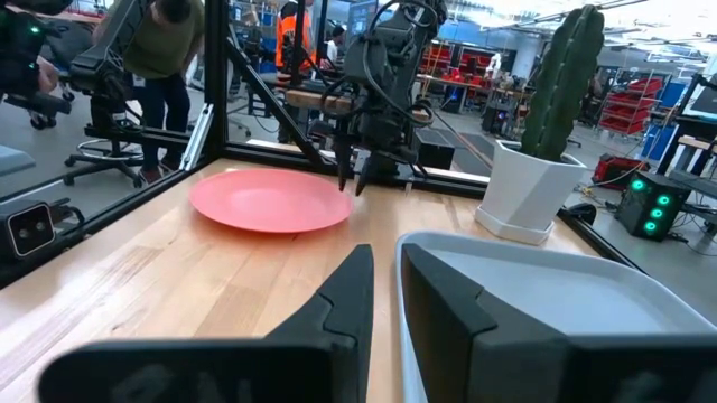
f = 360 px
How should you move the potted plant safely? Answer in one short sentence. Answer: Grip it by the white pot and keep it upright, avoiding the cactus itself.
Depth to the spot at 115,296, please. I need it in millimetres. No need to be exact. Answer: ~344 millimeters
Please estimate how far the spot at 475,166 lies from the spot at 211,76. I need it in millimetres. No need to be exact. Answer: ~3125 millimeters
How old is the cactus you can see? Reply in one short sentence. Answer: I can't tell the cactus's age from a photo.
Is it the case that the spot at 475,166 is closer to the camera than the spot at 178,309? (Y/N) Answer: N
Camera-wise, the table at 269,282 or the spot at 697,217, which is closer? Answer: The table at 269,282
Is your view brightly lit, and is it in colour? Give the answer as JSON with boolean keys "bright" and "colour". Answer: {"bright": true, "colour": true}
